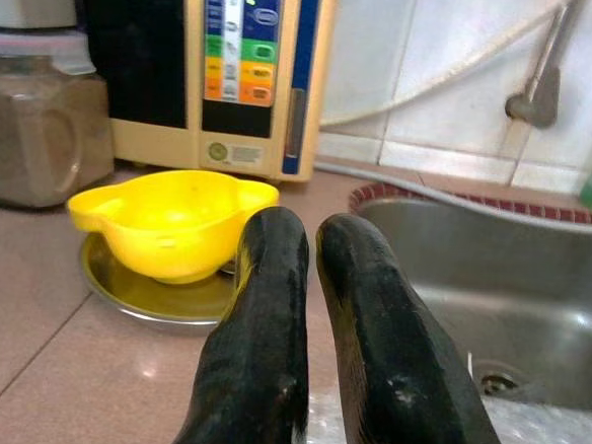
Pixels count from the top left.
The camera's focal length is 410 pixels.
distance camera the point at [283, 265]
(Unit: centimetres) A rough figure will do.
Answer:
The point at [283, 265] lies at roughly 8 centimetres from the camera.
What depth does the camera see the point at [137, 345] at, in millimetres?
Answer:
The point at [137, 345] has a depth from the camera of 238 millimetres.
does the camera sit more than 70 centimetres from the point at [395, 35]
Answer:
No
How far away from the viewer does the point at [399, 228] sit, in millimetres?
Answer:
The camera is separated from the point at [399, 228] by 519 millimetres.
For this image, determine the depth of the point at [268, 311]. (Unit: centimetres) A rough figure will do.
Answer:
In camera coordinates, the point at [268, 311] has a depth of 7 centimetres.
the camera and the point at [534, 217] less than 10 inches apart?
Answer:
No
